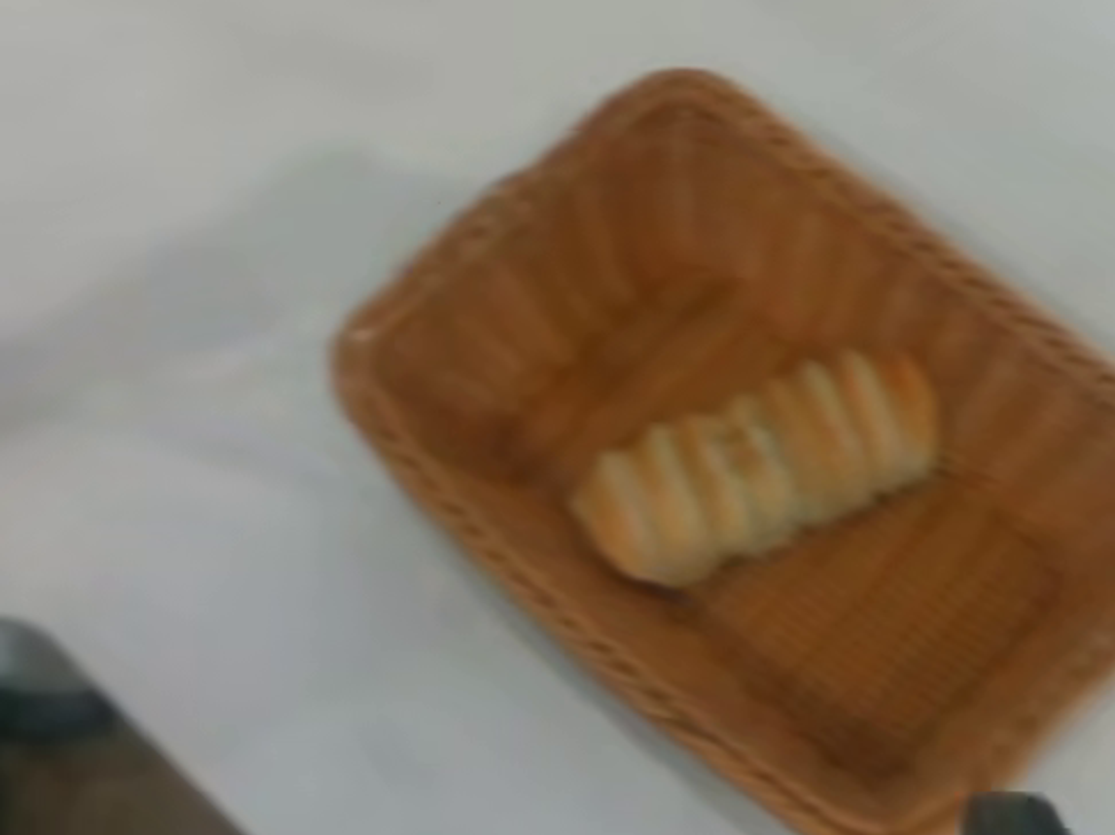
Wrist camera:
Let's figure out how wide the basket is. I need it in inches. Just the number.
11.1
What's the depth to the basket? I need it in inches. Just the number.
19.6
